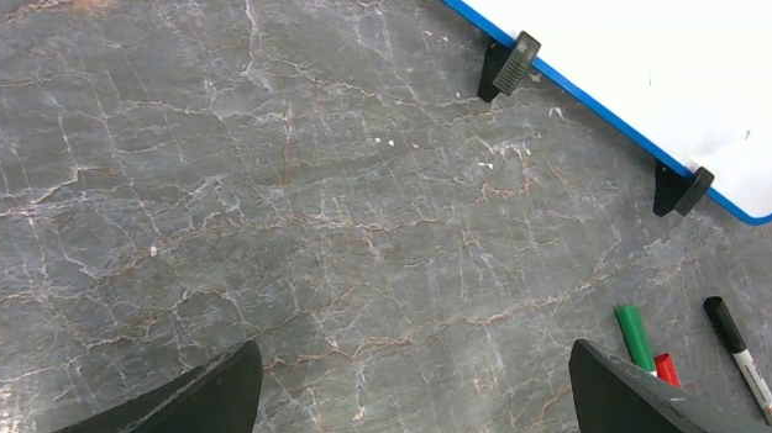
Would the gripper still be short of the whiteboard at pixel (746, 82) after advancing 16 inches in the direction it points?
no
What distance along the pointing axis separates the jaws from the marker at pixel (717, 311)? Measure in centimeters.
13.7 centimeters
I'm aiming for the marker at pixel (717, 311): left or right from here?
right
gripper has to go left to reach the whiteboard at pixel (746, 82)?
no
